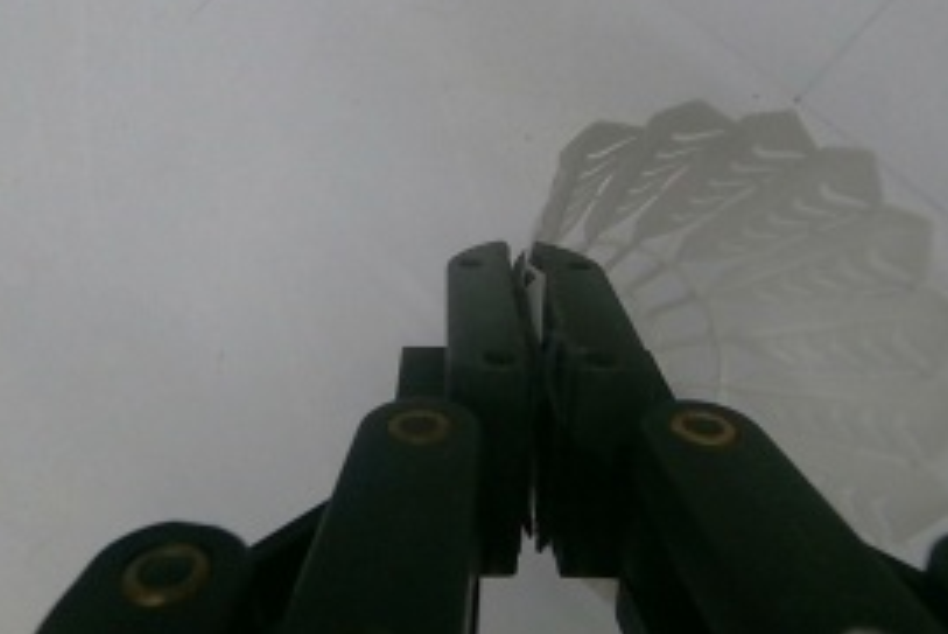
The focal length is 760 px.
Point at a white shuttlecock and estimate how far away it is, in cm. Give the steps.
Location: (732, 222)
Edge pixels: (643, 126), (933, 454)
Span in the image = √((933 - 643)² + (454 - 126)²) = 438 px
Real span ≈ 8.4 cm
Depth = focal length × real span / span in the image = 760 × 8.4 / 438 = 14.6 cm
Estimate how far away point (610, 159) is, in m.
0.162
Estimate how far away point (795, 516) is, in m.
0.060
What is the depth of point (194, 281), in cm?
17.1
